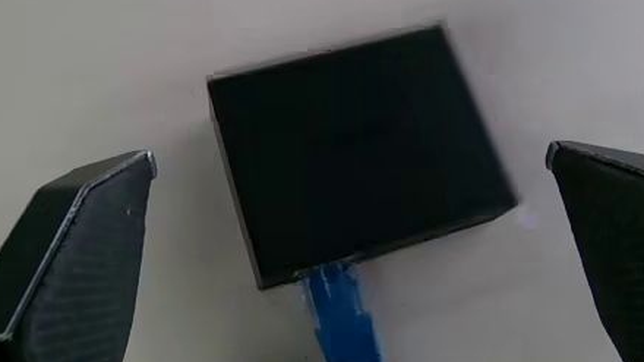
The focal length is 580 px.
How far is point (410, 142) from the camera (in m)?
0.116
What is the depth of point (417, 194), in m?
0.112
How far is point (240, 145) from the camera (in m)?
0.113
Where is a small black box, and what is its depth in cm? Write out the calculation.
Location: (357, 148)
Edges: (232, 185), (479, 117)
Apparent size = sqrt((479 - 232)^2 + (185 - 117)^2) = 256 px
Actual size: about 5.2 cm
Depth = focal length * actual size / apparent size = 580 * 5.2 / 256 = 11.8 cm
